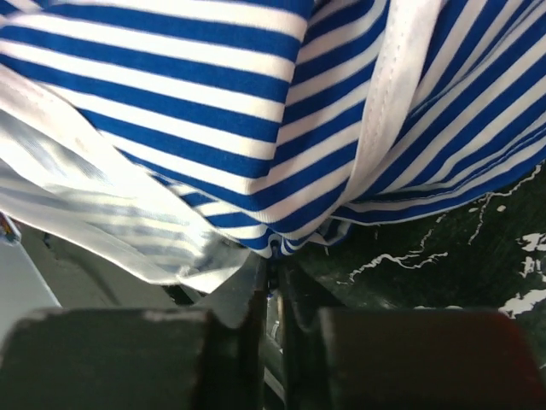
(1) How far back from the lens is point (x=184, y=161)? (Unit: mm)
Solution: 92 millimetres.
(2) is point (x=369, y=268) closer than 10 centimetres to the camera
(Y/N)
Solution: N.
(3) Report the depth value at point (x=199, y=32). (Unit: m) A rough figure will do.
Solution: 0.08 metres.
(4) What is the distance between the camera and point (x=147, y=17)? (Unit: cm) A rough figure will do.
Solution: 9 centimetres.
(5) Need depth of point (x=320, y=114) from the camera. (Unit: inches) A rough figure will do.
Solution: 4 inches.
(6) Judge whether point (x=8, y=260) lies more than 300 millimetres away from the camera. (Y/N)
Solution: Y.
